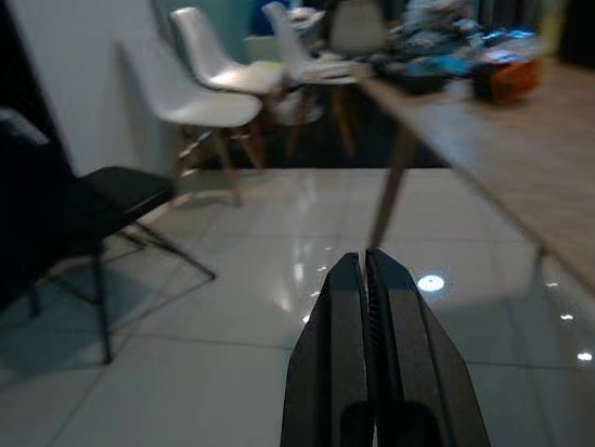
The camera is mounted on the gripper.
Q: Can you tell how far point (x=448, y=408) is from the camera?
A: approx. 6.8 centimetres
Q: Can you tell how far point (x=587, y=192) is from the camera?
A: approx. 42.2 centimetres
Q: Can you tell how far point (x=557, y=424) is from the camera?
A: approx. 88.4 centimetres
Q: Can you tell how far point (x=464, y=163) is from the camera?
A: approx. 50.4 centimetres
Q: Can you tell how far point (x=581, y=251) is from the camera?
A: approx. 34.6 centimetres
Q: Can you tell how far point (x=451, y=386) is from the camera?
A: approx. 7.1 centimetres
